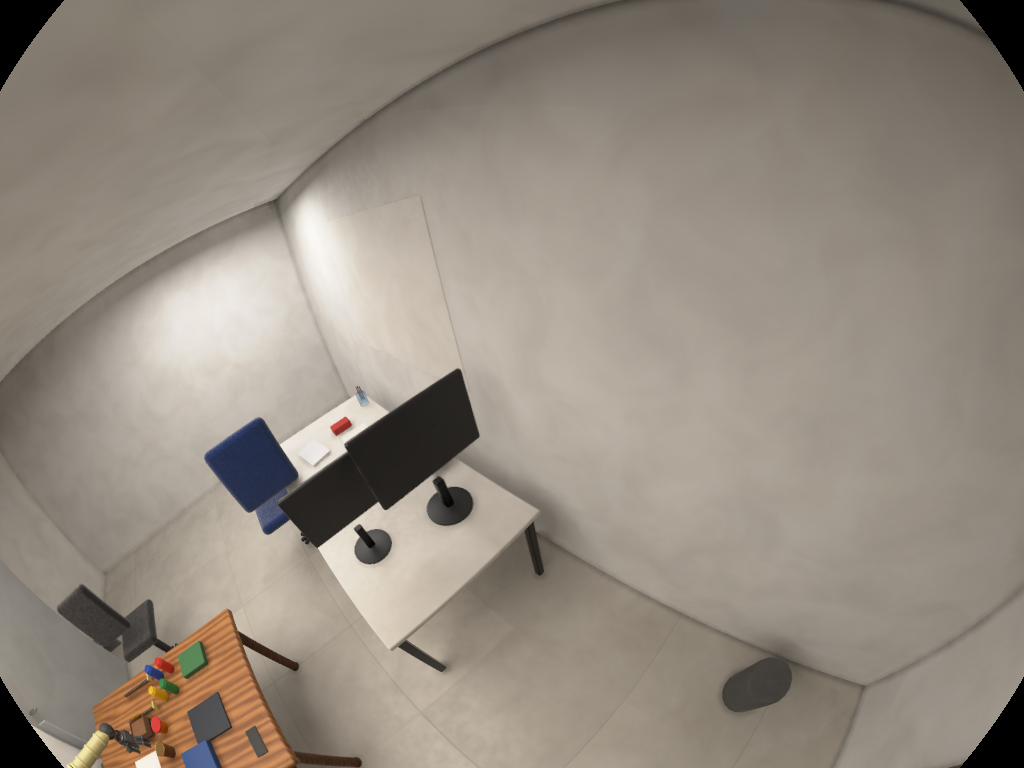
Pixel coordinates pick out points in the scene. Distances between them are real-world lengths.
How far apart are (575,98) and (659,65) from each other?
0.857ft

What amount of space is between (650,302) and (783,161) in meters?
0.550

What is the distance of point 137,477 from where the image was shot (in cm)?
233.5

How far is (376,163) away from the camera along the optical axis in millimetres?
1471

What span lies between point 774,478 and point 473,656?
1.861 metres

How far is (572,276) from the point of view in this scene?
110.3 centimetres

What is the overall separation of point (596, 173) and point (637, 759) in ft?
8.272

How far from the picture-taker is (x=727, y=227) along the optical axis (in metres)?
0.689

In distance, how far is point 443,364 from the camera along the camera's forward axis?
6.609 feet

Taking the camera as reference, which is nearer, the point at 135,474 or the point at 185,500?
the point at 135,474

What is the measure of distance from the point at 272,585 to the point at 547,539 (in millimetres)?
2290

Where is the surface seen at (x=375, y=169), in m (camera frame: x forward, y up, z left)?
(1.503, 1.100, 0.700)

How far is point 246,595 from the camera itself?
2015 millimetres

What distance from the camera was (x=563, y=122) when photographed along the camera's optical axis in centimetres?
81.0

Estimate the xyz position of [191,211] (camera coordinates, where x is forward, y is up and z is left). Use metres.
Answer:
(1.481, 1.152, 2.140)

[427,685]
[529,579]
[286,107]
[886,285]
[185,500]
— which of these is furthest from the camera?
[185,500]

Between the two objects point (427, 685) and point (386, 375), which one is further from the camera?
point (386, 375)

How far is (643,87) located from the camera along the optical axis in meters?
0.613

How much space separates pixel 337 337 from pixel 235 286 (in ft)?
4.478

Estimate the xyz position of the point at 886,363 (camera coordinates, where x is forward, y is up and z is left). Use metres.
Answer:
(0.516, 0.050, -0.907)

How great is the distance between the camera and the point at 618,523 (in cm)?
163.9

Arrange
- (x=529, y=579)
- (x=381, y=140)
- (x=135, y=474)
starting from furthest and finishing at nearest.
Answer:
(x=135, y=474) > (x=529, y=579) > (x=381, y=140)

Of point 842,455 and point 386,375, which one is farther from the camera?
point 386,375
